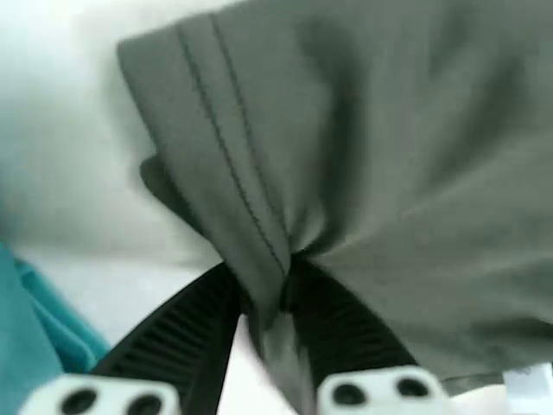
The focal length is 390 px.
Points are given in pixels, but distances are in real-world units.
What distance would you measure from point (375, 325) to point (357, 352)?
1.0 cm

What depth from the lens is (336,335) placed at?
0.092 meters

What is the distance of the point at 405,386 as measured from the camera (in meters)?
0.075

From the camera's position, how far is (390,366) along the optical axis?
0.082 meters

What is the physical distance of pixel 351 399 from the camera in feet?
0.241

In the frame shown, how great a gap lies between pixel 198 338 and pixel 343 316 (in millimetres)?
36

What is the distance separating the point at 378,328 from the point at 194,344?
4.3 cm

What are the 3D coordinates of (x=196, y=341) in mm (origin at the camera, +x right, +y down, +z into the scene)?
(-18, 31, 90)

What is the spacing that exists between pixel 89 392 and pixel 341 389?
0.154ft

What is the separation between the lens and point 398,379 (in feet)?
0.244

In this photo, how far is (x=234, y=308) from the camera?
0.366 feet

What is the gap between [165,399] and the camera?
0.071 metres

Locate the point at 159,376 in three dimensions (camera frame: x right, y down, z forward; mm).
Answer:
(-24, 35, 80)

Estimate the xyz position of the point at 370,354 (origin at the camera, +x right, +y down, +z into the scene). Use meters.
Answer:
(0.020, 0.032, 0.085)

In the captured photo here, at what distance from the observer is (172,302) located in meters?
0.101

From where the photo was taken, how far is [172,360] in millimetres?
85
